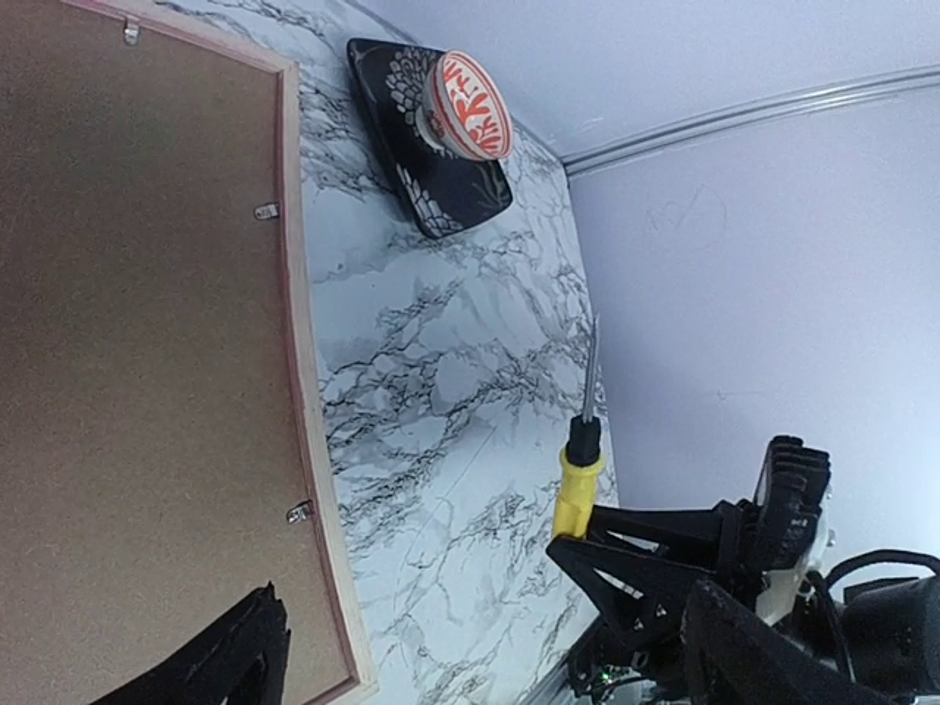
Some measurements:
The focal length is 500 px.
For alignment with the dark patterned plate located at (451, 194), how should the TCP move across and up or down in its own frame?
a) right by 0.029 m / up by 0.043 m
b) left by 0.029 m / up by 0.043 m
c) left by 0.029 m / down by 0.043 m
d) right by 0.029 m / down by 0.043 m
b
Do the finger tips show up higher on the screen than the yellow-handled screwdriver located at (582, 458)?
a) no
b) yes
a
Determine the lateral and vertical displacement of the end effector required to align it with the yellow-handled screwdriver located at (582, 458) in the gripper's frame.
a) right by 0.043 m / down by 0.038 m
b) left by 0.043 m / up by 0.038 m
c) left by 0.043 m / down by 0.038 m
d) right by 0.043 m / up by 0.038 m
a
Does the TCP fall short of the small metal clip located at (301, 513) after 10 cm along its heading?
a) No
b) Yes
b
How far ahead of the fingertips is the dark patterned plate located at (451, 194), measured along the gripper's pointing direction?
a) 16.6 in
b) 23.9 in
a
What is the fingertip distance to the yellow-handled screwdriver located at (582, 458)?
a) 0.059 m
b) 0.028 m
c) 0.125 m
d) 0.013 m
c
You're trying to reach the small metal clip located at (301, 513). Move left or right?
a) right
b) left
b
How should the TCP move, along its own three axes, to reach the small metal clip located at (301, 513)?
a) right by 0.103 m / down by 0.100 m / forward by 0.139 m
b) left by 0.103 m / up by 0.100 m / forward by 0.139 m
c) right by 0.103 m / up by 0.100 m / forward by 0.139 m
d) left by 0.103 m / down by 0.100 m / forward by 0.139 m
d
